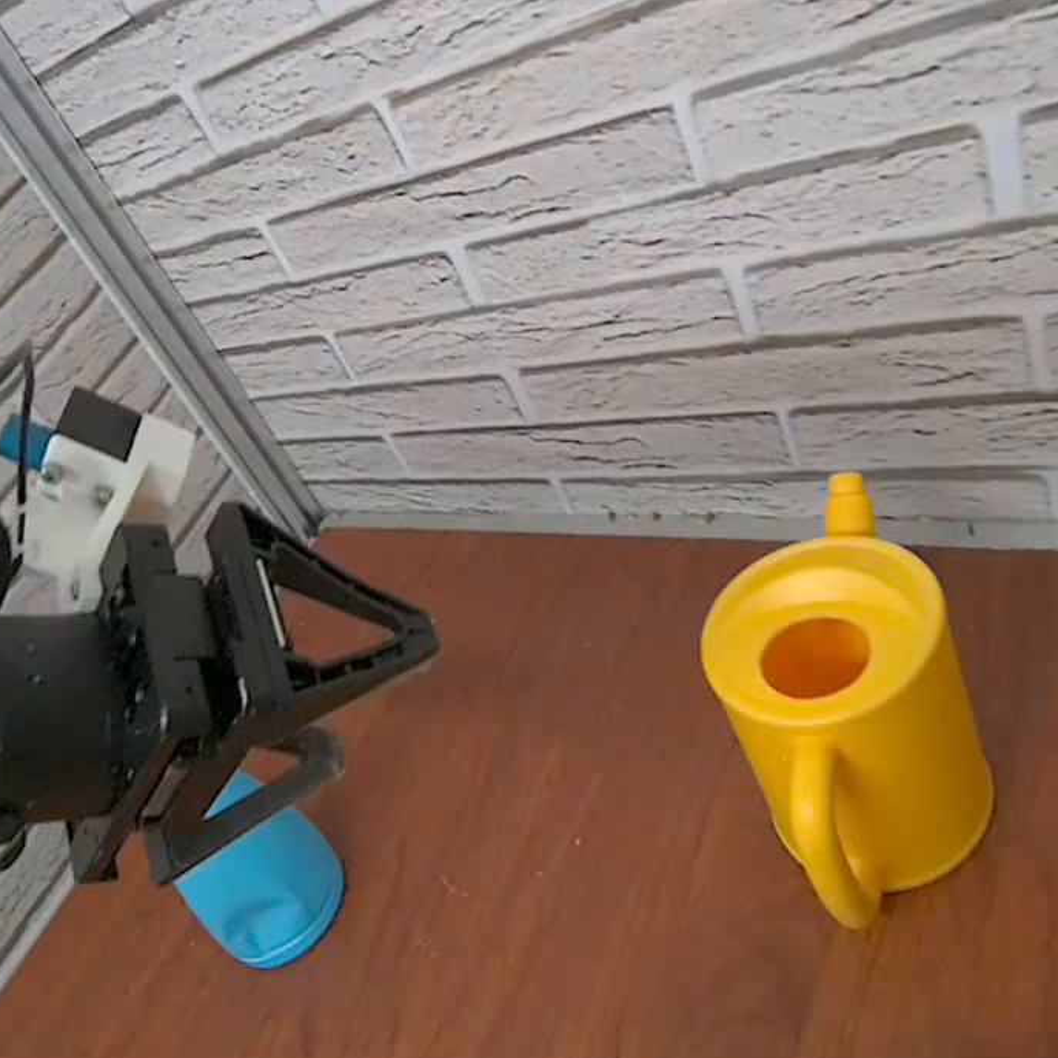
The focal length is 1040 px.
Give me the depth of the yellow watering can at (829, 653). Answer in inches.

17.2 inches

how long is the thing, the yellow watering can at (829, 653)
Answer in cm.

15.0 centimetres

